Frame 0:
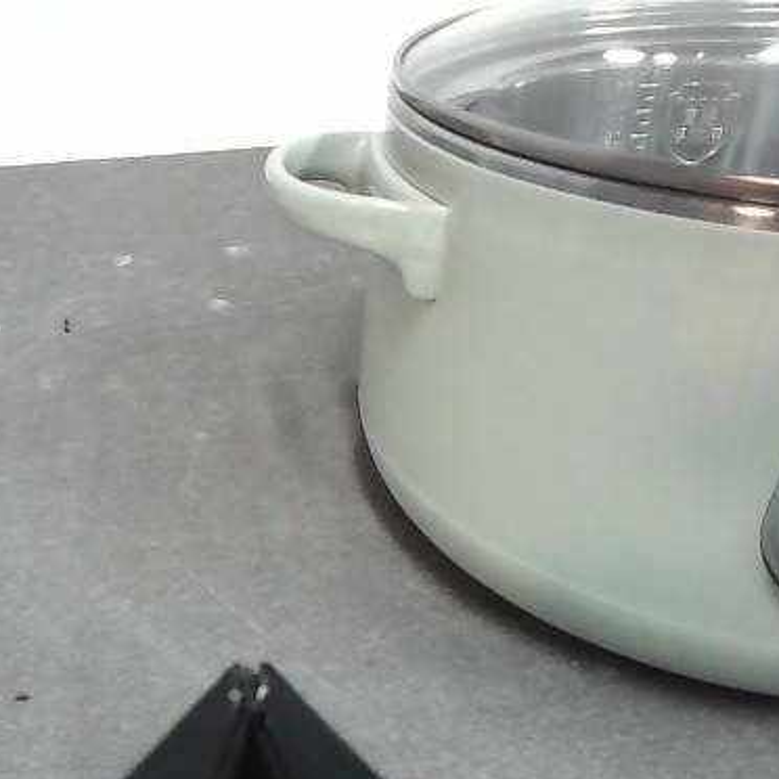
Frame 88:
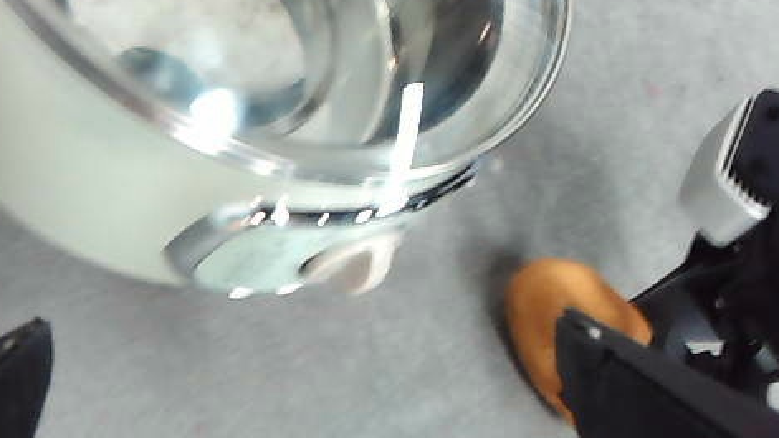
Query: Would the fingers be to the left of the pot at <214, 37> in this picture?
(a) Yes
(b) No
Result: b
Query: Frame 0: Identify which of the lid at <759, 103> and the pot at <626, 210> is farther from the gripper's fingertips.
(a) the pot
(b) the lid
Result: b
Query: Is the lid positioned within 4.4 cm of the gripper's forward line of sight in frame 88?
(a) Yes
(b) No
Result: a
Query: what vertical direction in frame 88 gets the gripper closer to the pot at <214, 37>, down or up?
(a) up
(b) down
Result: a
